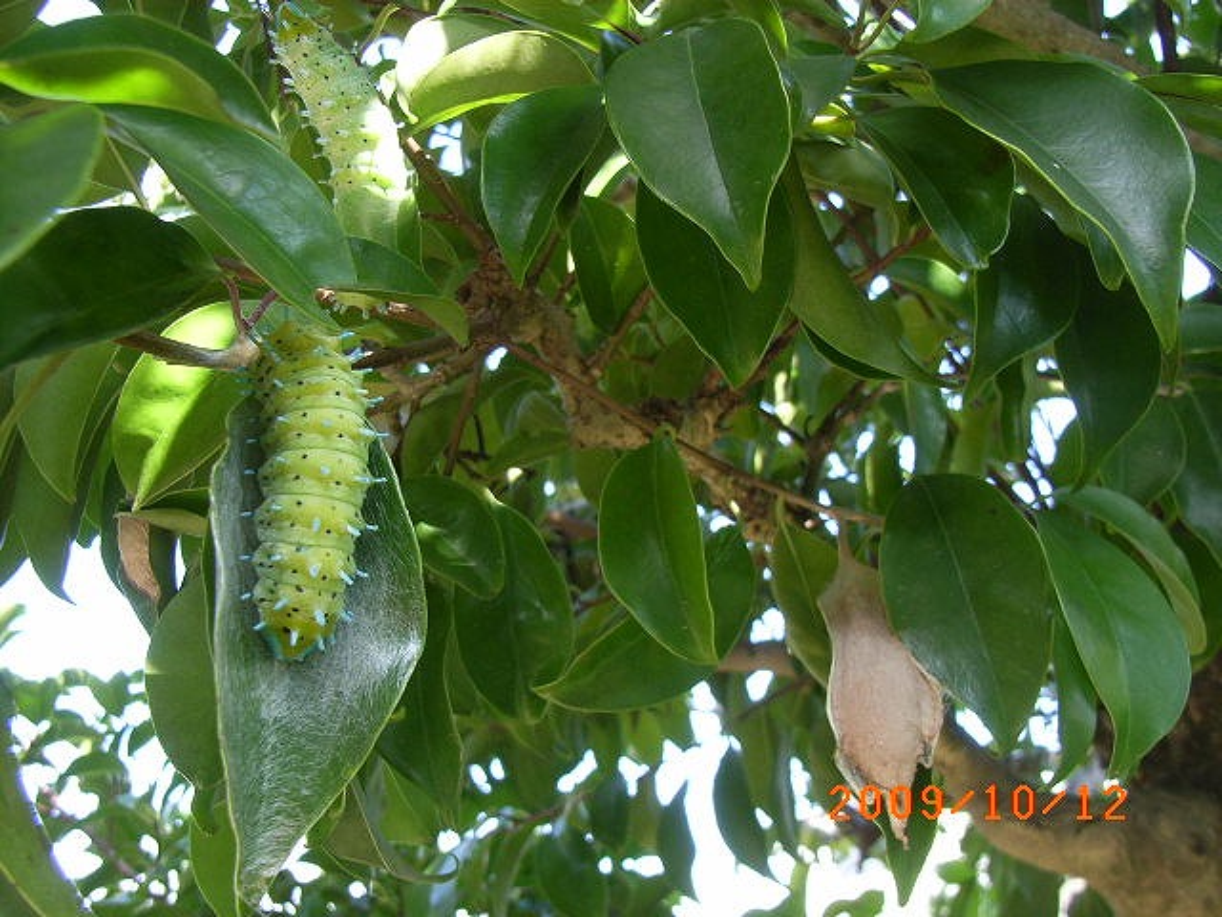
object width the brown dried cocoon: 20 mm
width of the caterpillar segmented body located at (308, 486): 17 mm
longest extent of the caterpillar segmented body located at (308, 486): 51 mm
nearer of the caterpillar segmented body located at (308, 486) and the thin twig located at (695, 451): the caterpillar segmented body
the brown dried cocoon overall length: 59 mm
